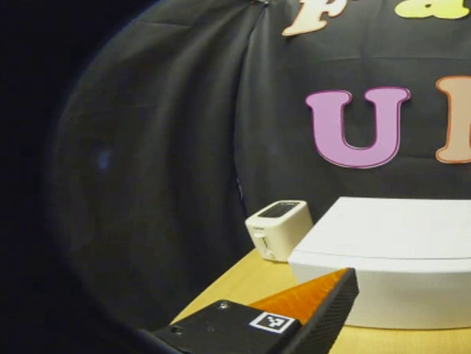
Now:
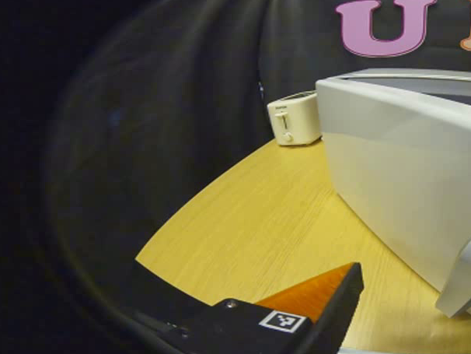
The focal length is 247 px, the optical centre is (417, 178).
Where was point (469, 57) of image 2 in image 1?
[445, 168]
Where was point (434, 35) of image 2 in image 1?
[408, 142]
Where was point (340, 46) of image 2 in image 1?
[313, 150]
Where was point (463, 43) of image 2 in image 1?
[439, 154]
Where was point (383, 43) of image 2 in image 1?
[357, 152]
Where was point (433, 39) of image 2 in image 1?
[407, 147]
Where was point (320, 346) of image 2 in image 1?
on the gripper
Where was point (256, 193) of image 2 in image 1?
hidden
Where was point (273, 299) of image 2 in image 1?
on the gripper
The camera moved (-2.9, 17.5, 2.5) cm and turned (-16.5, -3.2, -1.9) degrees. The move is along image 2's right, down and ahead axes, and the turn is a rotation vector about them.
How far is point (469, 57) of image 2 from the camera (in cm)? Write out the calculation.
Match in image 1: (445, 168)
Lens distortion: too large to triangulate
Estimated depth ~ 65.5 cm
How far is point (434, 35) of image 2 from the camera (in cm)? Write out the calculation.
Match in image 1: (408, 142)
Lens distortion: too large to triangulate
Estimated depth ~ 61.8 cm
